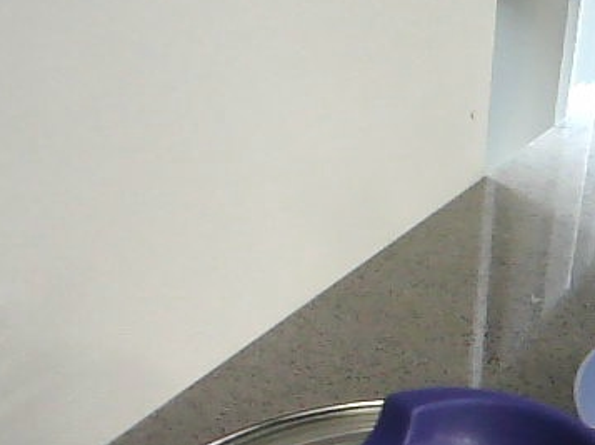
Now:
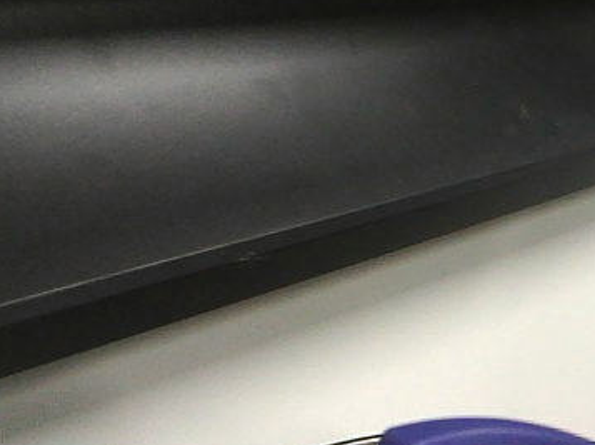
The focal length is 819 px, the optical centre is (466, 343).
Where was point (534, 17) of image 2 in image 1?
out of view
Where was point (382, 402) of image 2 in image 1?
out of view
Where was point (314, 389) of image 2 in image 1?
out of view
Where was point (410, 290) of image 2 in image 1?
out of view
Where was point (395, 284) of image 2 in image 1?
out of view
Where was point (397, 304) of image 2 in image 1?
out of view
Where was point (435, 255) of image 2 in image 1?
out of view
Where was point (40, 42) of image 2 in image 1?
out of view
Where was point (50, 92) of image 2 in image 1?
out of view
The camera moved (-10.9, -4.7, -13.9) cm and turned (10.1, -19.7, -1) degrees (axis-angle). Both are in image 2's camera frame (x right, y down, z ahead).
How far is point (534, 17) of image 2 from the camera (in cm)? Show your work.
In image 1: out of view, so can't triangulate
Estimated depth: about 40.1 cm
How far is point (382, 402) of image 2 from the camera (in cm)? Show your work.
In image 1: out of view, so can't triangulate
Estimated depth: about 41.6 cm
